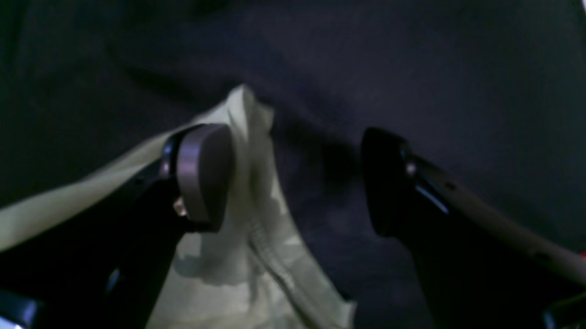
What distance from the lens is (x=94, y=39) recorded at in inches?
5.81

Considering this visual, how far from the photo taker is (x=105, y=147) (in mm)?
161

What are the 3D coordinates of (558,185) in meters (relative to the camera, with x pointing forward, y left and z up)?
(0.163, -0.174, -0.014)

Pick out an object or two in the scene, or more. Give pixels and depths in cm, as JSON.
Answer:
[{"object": "black cloth", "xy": [411, 69], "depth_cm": 14.9}, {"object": "T-shirt", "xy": [238, 256], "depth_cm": 15.1}]

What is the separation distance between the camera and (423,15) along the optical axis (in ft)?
0.47

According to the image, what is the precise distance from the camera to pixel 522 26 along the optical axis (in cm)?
14.3

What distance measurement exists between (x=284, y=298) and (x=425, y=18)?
0.649 feet

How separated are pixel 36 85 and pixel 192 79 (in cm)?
9.8

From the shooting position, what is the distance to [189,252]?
14.9cm

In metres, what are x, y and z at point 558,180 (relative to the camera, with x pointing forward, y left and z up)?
(0.162, -0.174, -0.010)

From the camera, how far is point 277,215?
6.54 inches

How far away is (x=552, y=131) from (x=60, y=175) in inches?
12.56

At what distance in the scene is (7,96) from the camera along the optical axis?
0.509ft

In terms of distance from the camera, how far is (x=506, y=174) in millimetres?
162

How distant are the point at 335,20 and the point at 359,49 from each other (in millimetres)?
21
